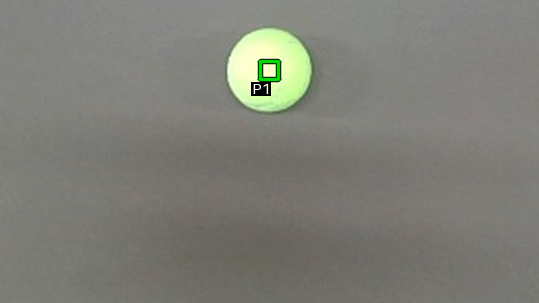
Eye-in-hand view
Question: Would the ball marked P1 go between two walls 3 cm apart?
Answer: No

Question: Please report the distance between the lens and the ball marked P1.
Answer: 55.9 cm

